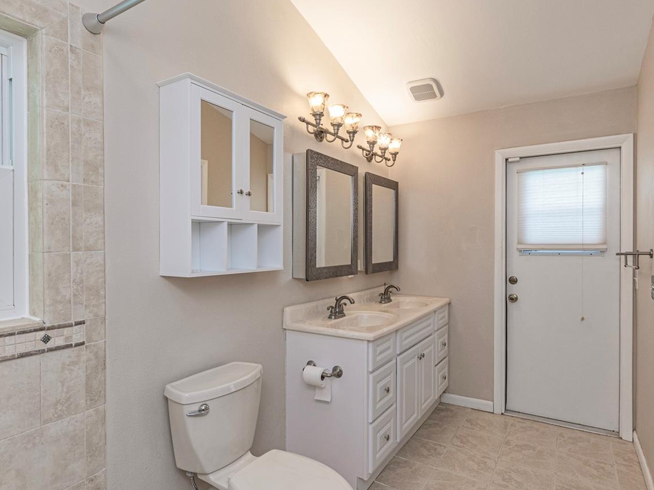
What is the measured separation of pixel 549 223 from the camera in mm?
3101

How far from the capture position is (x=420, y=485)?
2.35 m

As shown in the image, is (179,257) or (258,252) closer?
(179,257)

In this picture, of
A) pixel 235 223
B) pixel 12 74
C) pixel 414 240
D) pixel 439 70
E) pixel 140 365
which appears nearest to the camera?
pixel 12 74

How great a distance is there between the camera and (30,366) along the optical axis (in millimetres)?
1326

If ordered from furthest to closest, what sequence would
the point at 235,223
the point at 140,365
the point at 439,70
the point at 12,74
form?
the point at 439,70, the point at 235,223, the point at 140,365, the point at 12,74

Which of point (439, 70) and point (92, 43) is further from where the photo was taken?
point (439, 70)

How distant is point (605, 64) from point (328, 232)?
2048 mm

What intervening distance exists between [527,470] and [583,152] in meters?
2.13

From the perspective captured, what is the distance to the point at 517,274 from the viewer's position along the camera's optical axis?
10.6ft

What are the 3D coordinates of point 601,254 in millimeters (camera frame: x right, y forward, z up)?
(1923, 2932, -68)

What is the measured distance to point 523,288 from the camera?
3.20m

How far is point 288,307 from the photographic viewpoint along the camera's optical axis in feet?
7.99

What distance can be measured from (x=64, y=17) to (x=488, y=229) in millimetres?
2877

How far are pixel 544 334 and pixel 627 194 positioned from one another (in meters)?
1.14

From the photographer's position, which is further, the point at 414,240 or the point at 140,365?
the point at 414,240

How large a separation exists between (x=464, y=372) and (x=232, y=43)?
9.41 ft

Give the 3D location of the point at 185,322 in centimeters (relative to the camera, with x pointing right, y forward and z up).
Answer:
(-61, 185, -33)

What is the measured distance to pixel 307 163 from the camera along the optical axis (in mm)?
2464

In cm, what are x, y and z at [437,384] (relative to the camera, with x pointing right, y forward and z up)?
(82, 313, -102)

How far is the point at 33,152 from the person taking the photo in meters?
1.35

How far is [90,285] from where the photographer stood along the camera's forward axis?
58.0 inches

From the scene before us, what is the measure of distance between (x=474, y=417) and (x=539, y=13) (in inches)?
108
